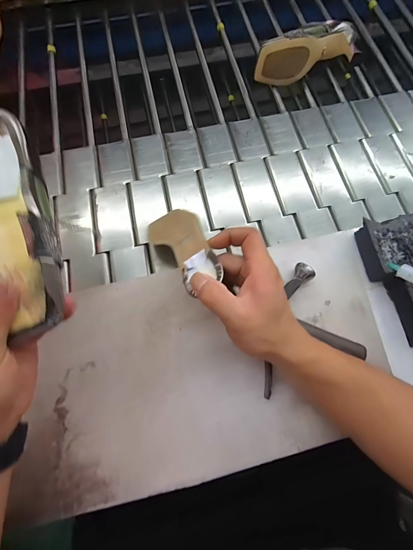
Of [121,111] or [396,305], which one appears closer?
[396,305]

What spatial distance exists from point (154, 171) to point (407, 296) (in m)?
0.437

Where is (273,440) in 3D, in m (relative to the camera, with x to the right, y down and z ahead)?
(0.079, 0.194, 0.325)

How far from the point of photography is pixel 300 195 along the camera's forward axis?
49.4 cm

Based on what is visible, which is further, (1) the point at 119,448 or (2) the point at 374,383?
(1) the point at 119,448

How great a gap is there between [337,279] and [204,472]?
29.1 centimetres

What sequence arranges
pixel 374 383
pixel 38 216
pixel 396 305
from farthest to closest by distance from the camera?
pixel 396 305, pixel 374 383, pixel 38 216

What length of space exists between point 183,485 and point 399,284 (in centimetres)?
35.2

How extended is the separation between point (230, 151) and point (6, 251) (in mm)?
423

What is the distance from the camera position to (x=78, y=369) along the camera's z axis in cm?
34.0

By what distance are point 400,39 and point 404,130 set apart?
27.7 centimetres

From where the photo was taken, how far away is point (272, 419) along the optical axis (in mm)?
332

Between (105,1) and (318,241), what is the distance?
0.796 m

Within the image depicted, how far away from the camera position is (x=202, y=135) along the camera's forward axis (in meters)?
0.534

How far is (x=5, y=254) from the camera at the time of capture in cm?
21.6

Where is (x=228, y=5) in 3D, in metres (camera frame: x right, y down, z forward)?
(0.052, -0.647, 0.669)

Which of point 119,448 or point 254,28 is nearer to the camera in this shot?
point 119,448

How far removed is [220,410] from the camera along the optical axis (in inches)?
13.26

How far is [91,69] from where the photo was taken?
33.86 inches

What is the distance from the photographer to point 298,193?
49.5 centimetres

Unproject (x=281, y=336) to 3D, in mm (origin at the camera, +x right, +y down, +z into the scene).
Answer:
(70, 57, 261)

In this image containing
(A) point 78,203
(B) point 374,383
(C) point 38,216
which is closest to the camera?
(C) point 38,216

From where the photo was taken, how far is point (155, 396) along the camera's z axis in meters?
0.332
